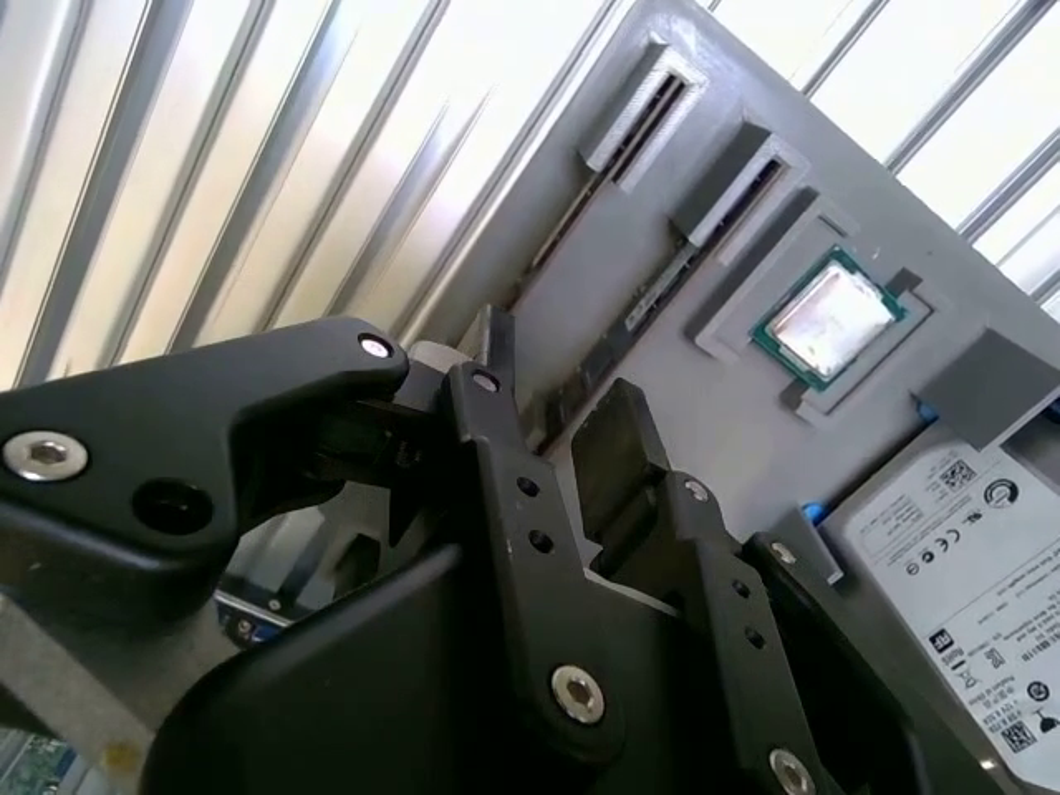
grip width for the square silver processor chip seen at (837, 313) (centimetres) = 3
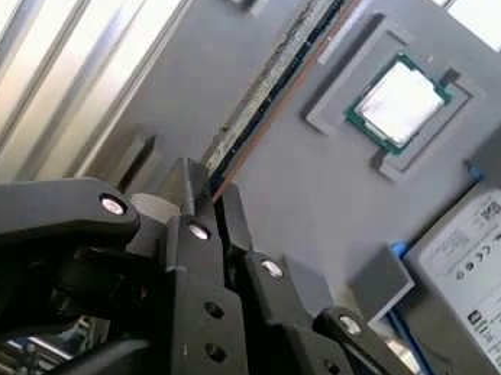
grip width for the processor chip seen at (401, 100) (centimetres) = 4
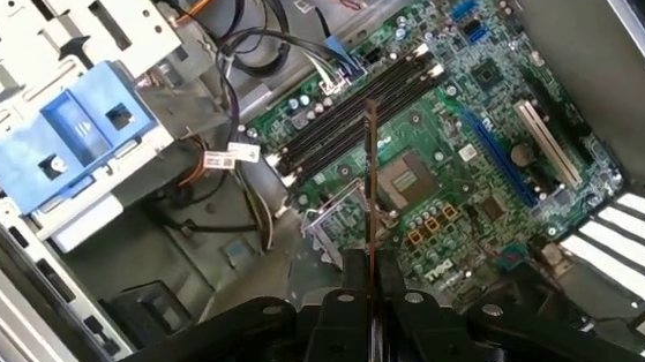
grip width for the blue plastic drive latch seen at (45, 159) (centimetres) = 4
